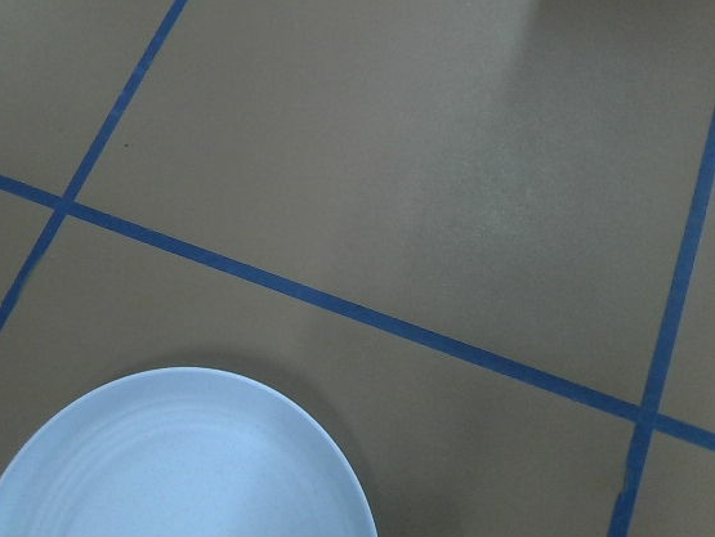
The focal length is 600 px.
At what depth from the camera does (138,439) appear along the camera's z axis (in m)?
0.35

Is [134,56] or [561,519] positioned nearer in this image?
[561,519]

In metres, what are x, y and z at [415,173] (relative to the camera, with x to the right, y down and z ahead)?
(0.039, -0.064, 0.403)

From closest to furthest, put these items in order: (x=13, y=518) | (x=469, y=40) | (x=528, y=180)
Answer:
(x=13, y=518), (x=528, y=180), (x=469, y=40)

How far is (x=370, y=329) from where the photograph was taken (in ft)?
1.23

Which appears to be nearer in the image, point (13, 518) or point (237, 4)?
point (13, 518)

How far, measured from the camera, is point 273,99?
0.42m

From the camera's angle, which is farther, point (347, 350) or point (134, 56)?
point (134, 56)

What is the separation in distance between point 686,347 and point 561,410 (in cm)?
8.6

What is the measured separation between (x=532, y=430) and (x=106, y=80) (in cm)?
38.2

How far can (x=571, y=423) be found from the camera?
13.94 inches

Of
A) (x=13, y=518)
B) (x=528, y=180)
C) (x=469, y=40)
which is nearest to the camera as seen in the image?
(x=13, y=518)

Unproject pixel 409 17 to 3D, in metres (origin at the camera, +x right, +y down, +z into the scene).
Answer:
(0.038, -0.185, 0.439)

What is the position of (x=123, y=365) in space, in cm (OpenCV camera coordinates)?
(-14.9, 6.1, 37.5)

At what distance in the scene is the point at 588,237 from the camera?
15.15 inches

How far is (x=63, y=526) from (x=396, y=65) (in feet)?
1.20

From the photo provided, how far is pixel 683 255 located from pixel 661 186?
4.8 centimetres

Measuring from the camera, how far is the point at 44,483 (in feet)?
1.12

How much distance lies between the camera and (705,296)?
371mm

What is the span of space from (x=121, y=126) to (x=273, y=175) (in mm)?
120

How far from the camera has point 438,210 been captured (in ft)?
1.29

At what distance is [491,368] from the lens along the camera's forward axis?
1.198 feet

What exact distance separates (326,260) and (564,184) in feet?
0.54
